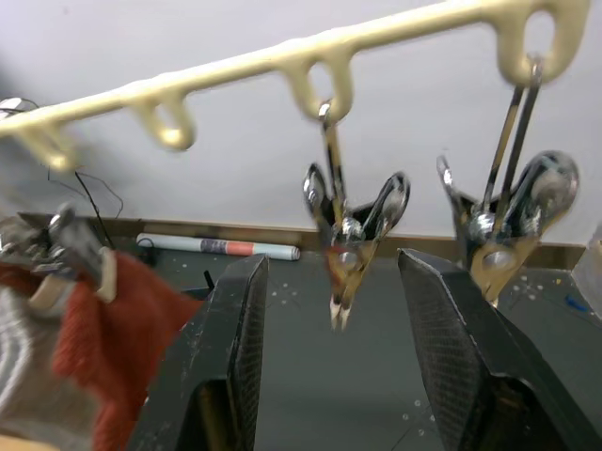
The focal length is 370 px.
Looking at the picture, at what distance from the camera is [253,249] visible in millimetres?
1151

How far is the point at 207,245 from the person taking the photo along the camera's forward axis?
1.180 meters

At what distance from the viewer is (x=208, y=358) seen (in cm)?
6.2

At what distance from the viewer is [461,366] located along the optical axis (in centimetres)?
6.8

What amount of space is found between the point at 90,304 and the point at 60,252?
0.102 ft

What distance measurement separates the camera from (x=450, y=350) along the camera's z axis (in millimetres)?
73

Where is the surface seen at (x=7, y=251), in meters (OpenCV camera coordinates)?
(-0.139, 0.013, 0.173)

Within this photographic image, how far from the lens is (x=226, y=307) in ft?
0.239

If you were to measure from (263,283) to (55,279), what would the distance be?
5.67 inches

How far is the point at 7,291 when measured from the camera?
179 millimetres

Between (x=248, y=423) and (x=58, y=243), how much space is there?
0.501 ft

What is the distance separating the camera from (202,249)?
1185mm

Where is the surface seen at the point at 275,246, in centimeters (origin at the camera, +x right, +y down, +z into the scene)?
(-8.3, 7.3, 114.9)

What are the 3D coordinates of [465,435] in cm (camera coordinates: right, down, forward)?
(3.0, 3.9, 6.7)

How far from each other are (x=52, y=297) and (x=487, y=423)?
201mm

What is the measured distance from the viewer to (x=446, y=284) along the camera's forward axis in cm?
7.7
